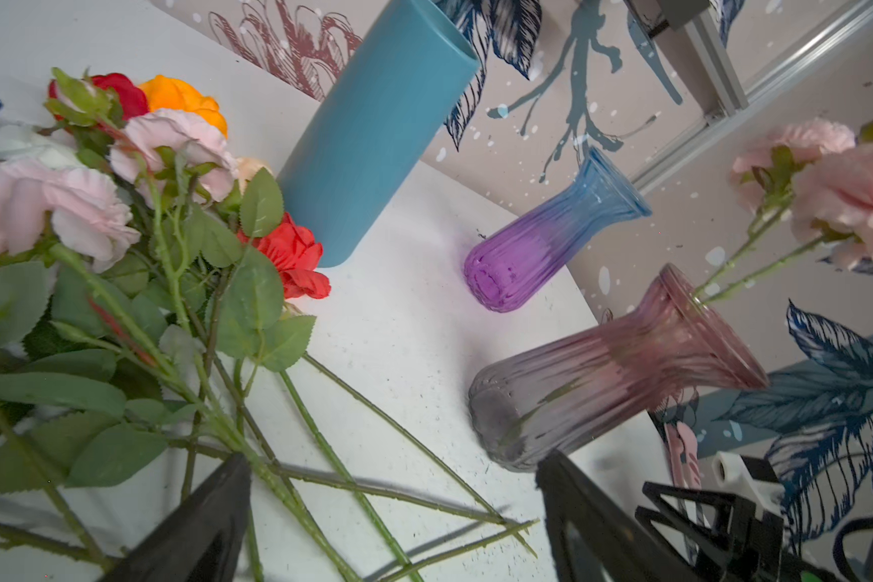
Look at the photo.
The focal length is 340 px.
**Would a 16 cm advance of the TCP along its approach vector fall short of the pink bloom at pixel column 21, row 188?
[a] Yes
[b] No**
b

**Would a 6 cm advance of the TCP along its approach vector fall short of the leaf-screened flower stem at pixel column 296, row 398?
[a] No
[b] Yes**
b

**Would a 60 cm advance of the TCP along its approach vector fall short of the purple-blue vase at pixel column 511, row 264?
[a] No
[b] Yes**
a

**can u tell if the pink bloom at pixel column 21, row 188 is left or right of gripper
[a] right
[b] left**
b

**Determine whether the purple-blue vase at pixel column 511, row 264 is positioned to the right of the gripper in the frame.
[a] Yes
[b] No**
a

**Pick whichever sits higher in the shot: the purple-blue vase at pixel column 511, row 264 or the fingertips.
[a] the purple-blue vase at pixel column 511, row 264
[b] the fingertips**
a

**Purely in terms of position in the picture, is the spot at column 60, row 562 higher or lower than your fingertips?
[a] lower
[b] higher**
a

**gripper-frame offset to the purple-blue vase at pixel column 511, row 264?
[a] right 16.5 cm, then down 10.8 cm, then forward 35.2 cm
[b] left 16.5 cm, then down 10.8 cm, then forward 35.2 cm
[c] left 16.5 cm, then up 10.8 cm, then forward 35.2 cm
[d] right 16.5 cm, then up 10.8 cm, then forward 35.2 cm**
a

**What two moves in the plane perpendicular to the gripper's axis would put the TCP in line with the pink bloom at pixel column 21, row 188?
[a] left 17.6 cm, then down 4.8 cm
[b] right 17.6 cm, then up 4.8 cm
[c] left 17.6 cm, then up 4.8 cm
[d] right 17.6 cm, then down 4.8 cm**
c

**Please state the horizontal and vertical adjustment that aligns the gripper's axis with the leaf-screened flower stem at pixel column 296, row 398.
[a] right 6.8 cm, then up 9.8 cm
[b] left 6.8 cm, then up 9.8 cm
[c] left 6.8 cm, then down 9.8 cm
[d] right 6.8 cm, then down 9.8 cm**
c

